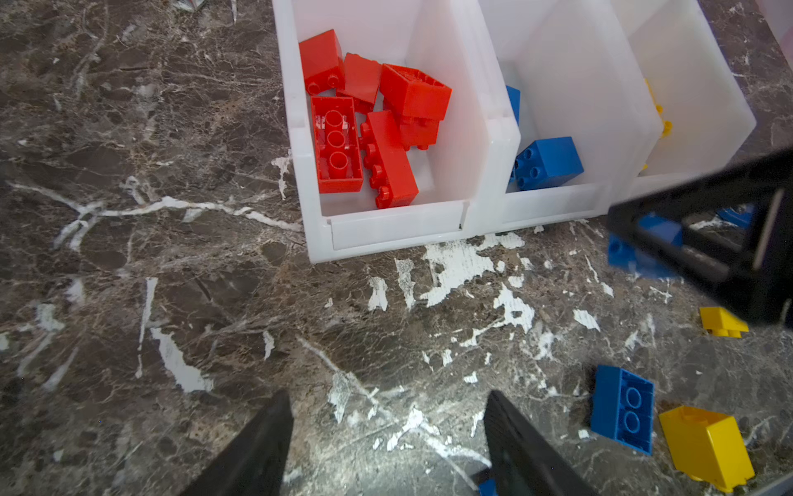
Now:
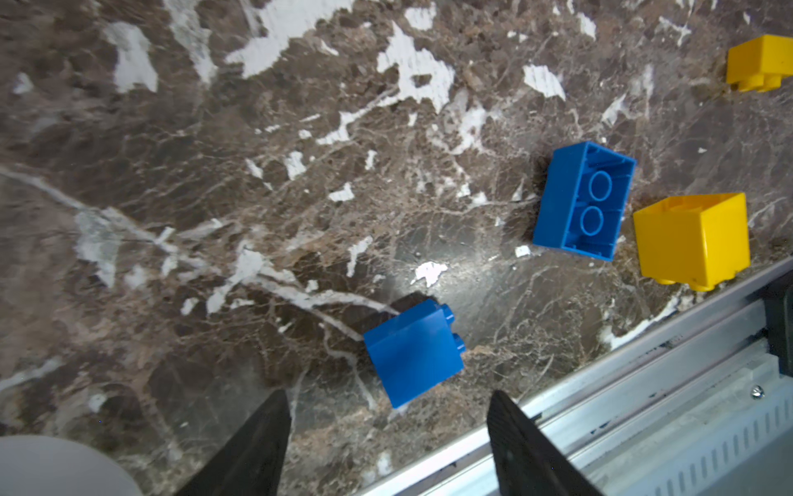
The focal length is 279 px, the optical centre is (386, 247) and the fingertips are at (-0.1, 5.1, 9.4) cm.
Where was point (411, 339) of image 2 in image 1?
out of view
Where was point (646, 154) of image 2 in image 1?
[659, 371]
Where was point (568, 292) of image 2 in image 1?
[620, 474]
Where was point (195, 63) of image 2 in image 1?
[405, 297]
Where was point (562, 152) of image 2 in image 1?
[604, 368]
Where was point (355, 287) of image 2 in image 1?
[475, 446]
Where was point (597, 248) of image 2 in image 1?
[639, 443]
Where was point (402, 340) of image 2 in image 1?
out of view
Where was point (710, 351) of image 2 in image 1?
out of view
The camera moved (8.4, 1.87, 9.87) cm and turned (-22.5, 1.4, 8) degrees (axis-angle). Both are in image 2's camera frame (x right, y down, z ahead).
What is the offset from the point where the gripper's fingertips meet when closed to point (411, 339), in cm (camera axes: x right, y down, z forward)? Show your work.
Same point in image 1: out of view, so can't triangulate
Depth by eye ~ 12.6 cm
Right of the camera ~ 1.1 cm
Down from the camera ~ 3.9 cm
Offset = (right, down, depth) - fingertips = (1.1, 3.9, 12.6) - (-0.1, 5.1, 9.4) = (1.2, -1.2, 3.2) cm
Would closing now pinch that exact spot? no
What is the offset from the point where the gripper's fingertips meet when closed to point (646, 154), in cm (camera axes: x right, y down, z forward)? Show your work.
Same point in image 1: (659, 371)
Lens distortion: small, but non-square pixels can throw off triangulation
Depth by eye ~ 16.6 cm
Right of the camera ~ 15.5 cm
Down from the camera ~ -5.2 cm
Offset = (right, down, depth) - fingertips = (15.5, -5.2, 16.6) - (-0.1, 5.1, 9.4) = (15.6, -10.3, 7.2) cm
Would closing now pinch that exact spot? no
